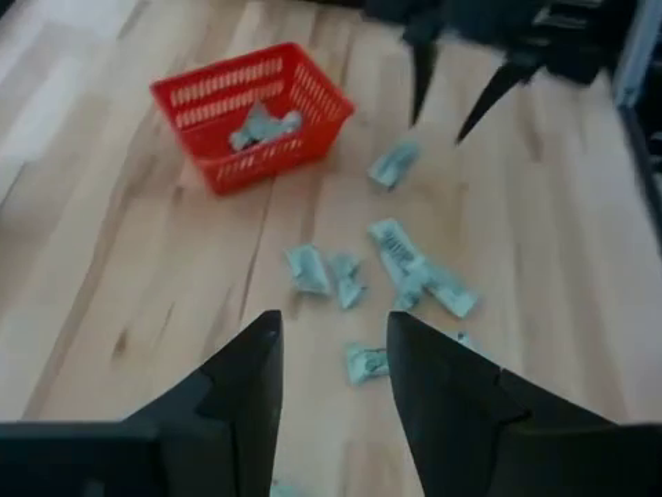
How far does point column 11, row 257 lie from the point of view of this shot?
A: 34.1 cm
B: 21.0 cm
C: 8.0 cm
D: 12.9 cm
=> A: 34.1 cm
Which is closest to the camera between point column 593, row 25 and point column 305, row 361?
A: point column 593, row 25
B: point column 305, row 361
=> B: point column 305, row 361
Determine whether point column 327, row 283 or point column 515, row 218 is closer to the camera.
A: point column 515, row 218
B: point column 327, row 283
=> B: point column 327, row 283
Figure out whether point column 64, row 246 or point column 490, row 406 is nearer the camera.
A: point column 64, row 246
B: point column 490, row 406
=> B: point column 490, row 406
I'd like to know the distance between point column 515, row 218 and point column 327, row 283.
A: 13.7 cm
B: 9.7 cm
C: 27.5 cm
D: 19.4 cm
=> D: 19.4 cm
